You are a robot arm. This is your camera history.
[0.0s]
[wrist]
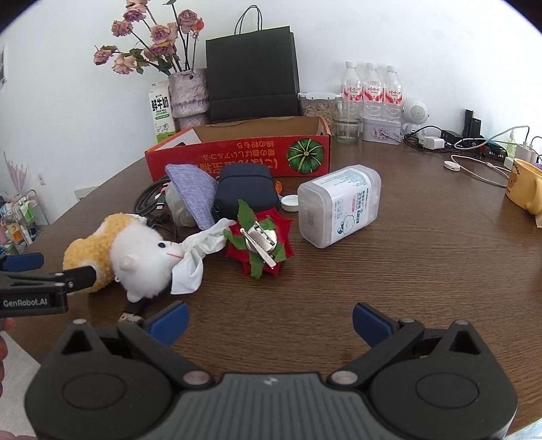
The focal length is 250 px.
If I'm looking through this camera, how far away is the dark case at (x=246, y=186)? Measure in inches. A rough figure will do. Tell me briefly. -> 11 inches.
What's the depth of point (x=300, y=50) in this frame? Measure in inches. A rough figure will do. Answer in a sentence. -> The depth is 23 inches.
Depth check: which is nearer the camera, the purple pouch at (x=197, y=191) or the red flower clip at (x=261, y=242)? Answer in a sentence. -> It's the red flower clip.
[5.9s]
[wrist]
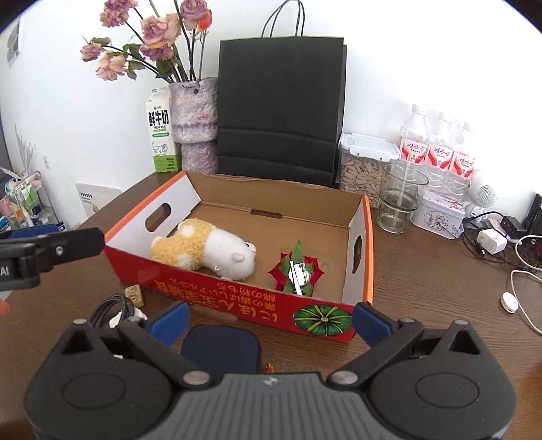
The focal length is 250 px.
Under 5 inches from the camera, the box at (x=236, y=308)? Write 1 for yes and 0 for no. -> 0
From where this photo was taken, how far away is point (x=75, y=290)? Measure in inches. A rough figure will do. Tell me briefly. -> About 12 inches.
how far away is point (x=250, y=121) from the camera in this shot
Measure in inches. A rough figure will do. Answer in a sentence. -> It's 18 inches away.
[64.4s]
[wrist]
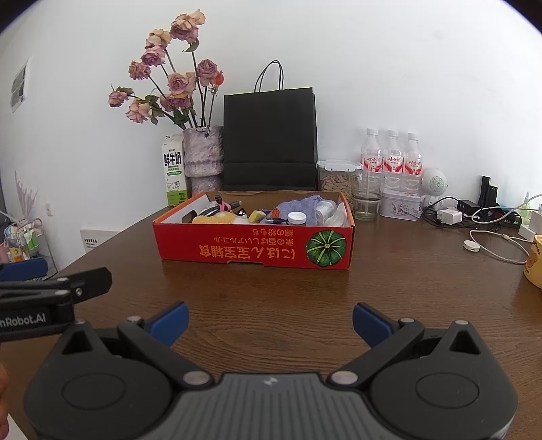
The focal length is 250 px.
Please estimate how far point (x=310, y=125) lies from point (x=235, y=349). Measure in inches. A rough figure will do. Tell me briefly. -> approx 21 inches
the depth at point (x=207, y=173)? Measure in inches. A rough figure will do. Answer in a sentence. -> It's roughly 27 inches from the lens.
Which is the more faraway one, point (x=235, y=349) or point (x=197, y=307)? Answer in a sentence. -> Point (x=197, y=307) is deeper.
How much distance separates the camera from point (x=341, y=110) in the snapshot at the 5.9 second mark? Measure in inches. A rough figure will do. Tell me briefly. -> Maybe 17 inches.
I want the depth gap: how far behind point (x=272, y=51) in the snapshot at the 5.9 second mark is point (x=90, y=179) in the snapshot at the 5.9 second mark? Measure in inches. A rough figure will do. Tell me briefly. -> Estimated 22 inches.
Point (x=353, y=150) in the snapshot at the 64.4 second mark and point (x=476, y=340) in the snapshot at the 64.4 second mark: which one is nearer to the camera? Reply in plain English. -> Looks like point (x=476, y=340) in the snapshot at the 64.4 second mark.
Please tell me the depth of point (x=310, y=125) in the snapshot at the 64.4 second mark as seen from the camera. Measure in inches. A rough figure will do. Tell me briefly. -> About 22 inches.
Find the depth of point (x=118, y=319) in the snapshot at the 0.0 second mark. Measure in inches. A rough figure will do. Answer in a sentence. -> The depth is 8 inches.
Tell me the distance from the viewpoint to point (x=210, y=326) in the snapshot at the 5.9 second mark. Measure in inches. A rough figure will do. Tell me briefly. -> Around 9 inches.
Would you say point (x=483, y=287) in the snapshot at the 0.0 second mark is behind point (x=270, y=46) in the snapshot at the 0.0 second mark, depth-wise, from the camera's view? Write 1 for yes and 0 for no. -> 0
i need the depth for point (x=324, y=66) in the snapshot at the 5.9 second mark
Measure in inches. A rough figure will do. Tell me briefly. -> 14 inches.
